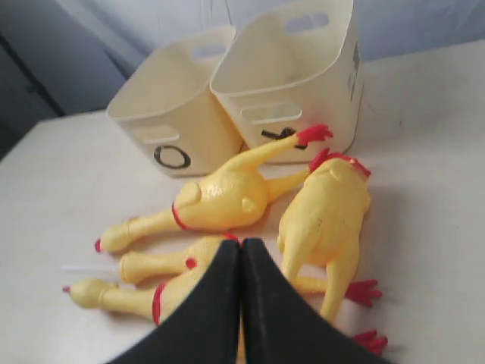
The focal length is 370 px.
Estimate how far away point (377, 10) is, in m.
0.71
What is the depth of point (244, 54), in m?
0.59
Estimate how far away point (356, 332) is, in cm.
34.8
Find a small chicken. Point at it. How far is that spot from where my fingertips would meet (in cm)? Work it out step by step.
Where the fingertips would meet: at (239, 265), depth ≈ 12.0 cm
Small chicken: at (229, 199), depth ≈ 43.7 cm
Ahead = object depth - fingertip depth = 43.7 - 12.0 = 31.7 cm
Right of the fingertips ≈ -1.3 cm
Down from the fingertips ≈ 0.7 cm
Total distance = √(ahead² + right² + down²) = √(31.7² + (-1.3)² + 0.7²) = 31.7 cm
